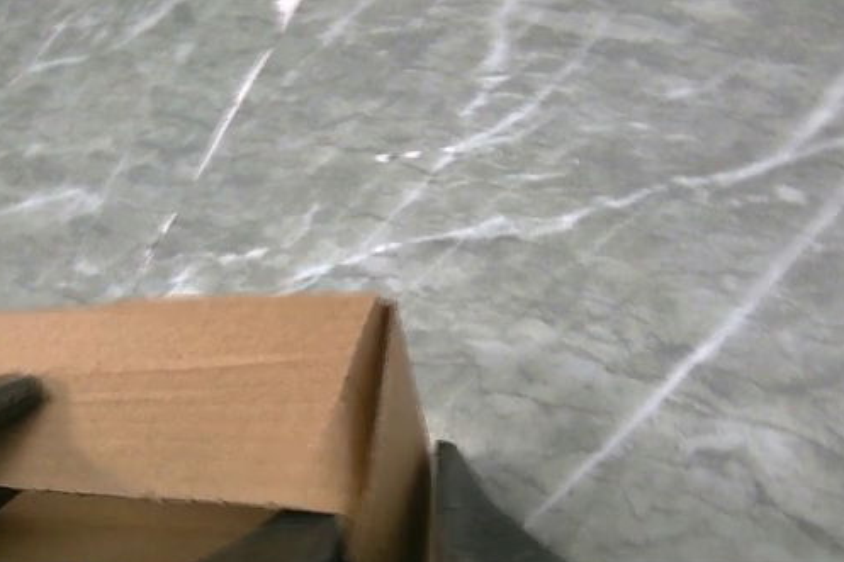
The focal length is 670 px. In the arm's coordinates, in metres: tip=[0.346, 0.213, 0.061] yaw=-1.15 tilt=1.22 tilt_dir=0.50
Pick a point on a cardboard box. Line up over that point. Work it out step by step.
Cardboard box: at (199, 416)
Spot straight below the gripper: (404, 457)
Offset right in the picture ≈ -0.023 m
Offset up in the picture ≈ -0.001 m
Picture right, in the arm's axes = (cos(yaw), sin(yaw)) = (cos(-1.15), sin(-1.15)) = (0.408, -0.913)
Picture up, in the arm's axes = (-sin(yaw), cos(yaw)) = (0.913, 0.408)
Move = offset right × picture right + offset up × picture up = -0.023 × (0.408, -0.913) + (-0.001) × (0.913, 0.408) = (-0.010, 0.021) m
Target = tip + move = (0.346, 0.213) + (-0.010, 0.021) = (0.336, 0.234) m
Length of the move = √((-0.010)² + 0.021²) = 0.023 m
Already lined up (within 0.02 m)? 0.023 ≥ 0.02, so no
